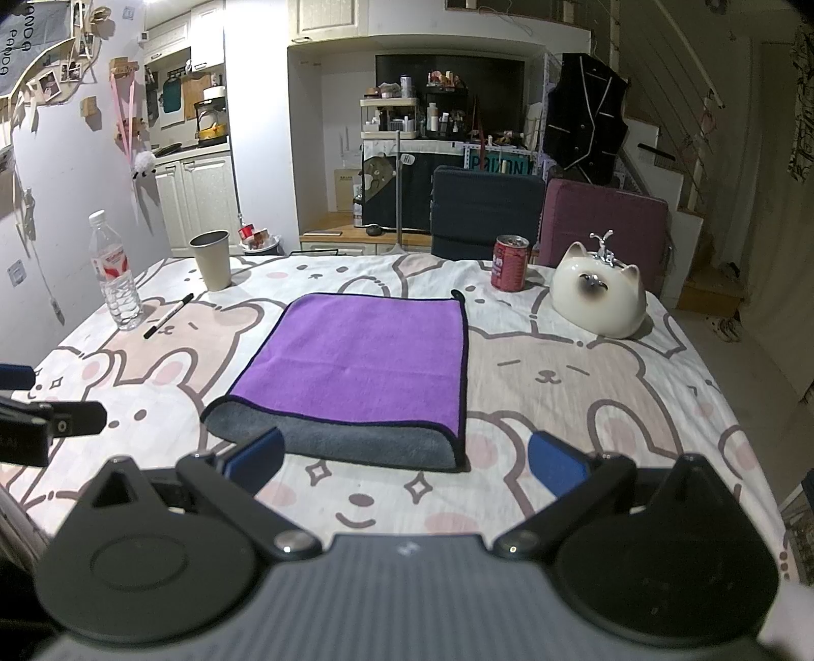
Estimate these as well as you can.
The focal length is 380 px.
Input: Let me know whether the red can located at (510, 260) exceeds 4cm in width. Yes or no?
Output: Yes.
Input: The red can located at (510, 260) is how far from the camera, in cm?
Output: 63.2cm.
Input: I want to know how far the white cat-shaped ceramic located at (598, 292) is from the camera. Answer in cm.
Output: 53.0cm.
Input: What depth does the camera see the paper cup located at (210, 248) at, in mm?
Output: 615mm.
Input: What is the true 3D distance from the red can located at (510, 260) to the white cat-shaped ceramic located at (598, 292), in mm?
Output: 169mm.
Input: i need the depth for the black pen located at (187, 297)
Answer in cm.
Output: 64.2cm.
